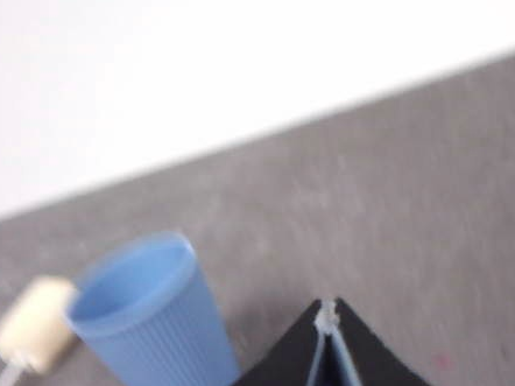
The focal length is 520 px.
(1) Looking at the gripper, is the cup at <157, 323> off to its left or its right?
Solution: left
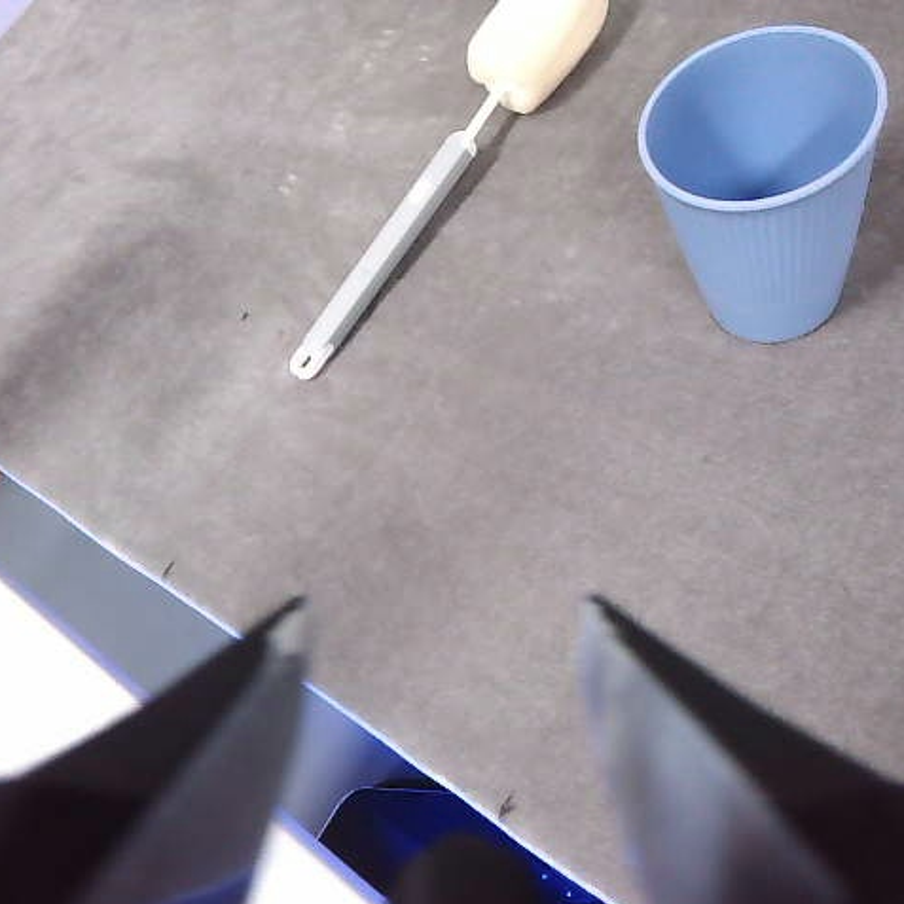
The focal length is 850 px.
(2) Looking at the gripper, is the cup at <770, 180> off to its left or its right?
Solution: right
